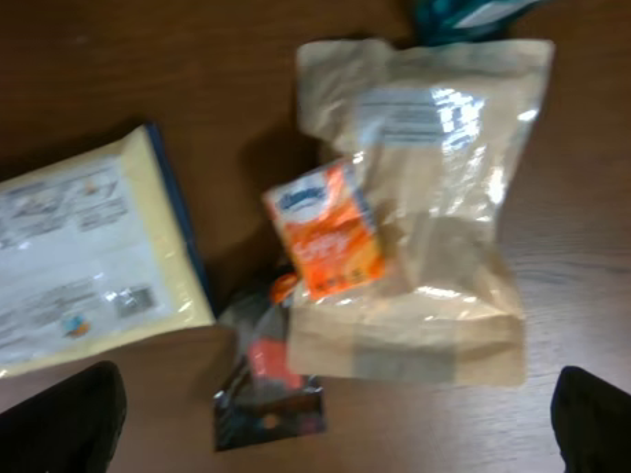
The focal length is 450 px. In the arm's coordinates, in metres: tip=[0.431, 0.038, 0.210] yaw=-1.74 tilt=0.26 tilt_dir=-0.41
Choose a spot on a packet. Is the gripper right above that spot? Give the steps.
Packet: pixel (425, 113)
Where the gripper would land: (319, 231)
Gap right in the image ≈ 0.060 m
Gap up in the image ≈ 0.068 m
Image right, in the arm's axes = (cos(yaw), sin(yaw)) = (cos(-1.74), sin(-1.74)) = (-0.168, -0.986)
Image up, in the arm's axes = (-sin(yaw), cos(yaw)) = (0.986, -0.168)
Move = gap right × image right + gap up × image up = 0.060 × (-0.168, -0.986) + 0.068 × (0.986, -0.168) = (0.057, -0.071) m
Target = tip + move = (0.431, 0.038) + (0.057, -0.071) = (0.488, -0.033) m
Length of the move = √(0.057² + (-0.071)²) = 0.091 m
Lined up (within 0.02 m)? 0.091 ≥ 0.02, so no
